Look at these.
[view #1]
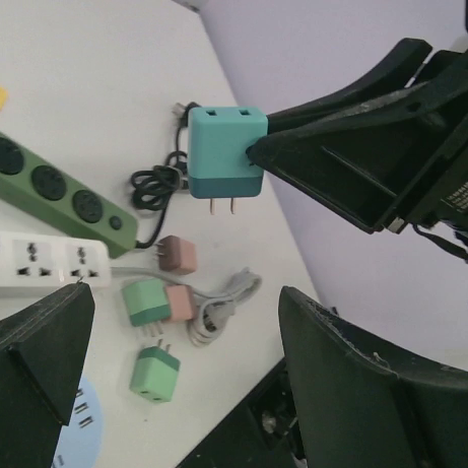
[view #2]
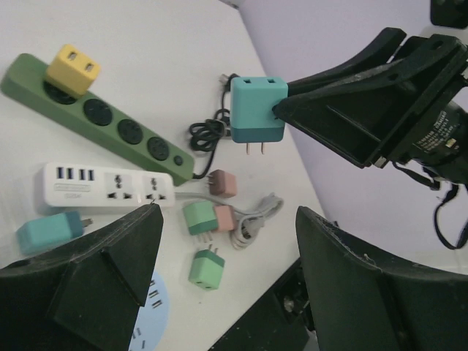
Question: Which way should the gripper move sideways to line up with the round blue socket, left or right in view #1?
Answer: left

